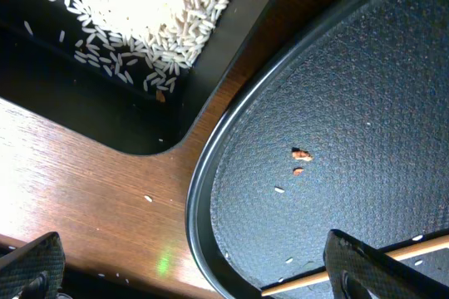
Shift needed to aim at the wooden stick seen at [429, 246], excluding any forward motion? (in centimeters) Positive means left and up.
Answer:
(-17.1, -7.7)
Estimate how much forward motion is left before the fingertips draw even with the wooden stick seen at [429, 246]. (in centimeters)
Answer:
7.4
